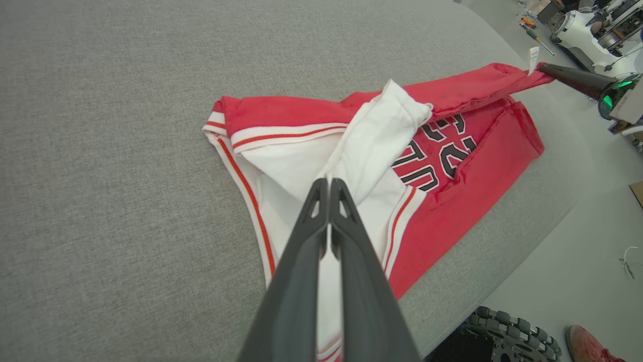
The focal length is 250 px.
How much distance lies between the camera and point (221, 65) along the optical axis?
23.1 centimetres

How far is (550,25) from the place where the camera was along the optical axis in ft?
6.89

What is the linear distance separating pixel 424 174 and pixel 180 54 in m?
0.26

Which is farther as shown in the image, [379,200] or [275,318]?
[379,200]

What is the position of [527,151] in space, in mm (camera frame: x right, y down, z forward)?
(297, -32, 344)

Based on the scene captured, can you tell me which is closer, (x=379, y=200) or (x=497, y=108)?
(x=379, y=200)

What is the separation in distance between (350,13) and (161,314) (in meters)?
0.40

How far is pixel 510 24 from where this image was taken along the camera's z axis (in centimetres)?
183.6

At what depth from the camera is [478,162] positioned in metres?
0.29

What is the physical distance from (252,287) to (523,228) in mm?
336

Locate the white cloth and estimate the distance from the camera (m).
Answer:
[376, 136], 0.157 m

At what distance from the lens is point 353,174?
14.2 centimetres

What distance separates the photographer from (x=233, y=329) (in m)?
0.16

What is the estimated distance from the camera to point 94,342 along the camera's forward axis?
0.13m

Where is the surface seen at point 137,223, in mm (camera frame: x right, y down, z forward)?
(-120, 33, 158)

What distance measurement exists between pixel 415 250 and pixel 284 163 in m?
0.14

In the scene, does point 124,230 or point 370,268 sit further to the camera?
point 124,230

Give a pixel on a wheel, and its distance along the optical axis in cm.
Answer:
[508, 327], 44.6 cm

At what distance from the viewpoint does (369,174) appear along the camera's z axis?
0.476 ft
